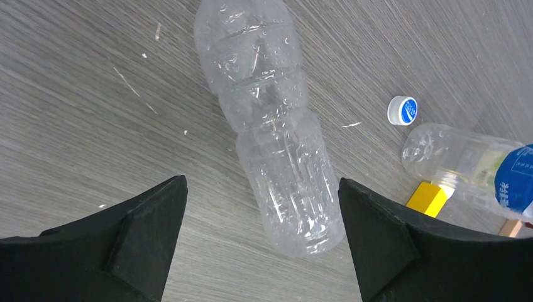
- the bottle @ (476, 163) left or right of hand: Right
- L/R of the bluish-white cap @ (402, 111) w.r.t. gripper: Right
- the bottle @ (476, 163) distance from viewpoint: 24.0 cm
